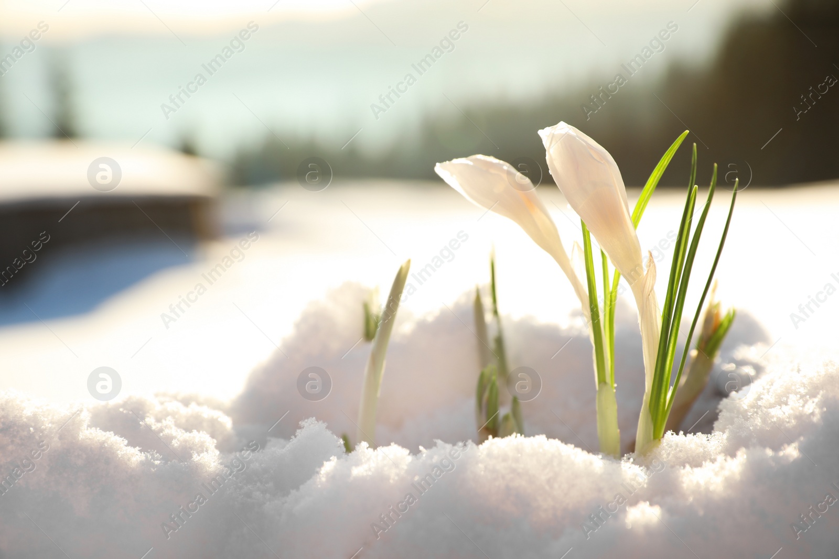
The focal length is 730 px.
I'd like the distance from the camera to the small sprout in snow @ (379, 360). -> approximately 0.230 meters
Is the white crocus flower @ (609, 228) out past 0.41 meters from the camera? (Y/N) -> N
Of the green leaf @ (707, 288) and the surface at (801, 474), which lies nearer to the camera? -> the surface at (801, 474)
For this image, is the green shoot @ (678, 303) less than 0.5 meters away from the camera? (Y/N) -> Y
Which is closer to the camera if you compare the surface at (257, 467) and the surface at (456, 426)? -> the surface at (257, 467)
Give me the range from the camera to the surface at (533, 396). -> approximately 0.271 meters
